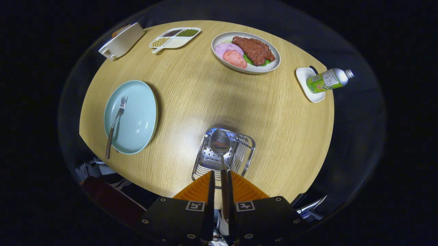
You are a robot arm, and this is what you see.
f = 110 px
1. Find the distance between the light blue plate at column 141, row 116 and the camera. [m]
0.225 m.
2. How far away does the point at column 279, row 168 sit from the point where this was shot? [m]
0.260 m.
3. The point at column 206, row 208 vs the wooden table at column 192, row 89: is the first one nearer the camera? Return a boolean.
True
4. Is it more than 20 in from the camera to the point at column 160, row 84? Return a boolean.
False
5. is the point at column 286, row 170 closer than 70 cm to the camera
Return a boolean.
True
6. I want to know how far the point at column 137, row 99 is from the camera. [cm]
22.0 cm.
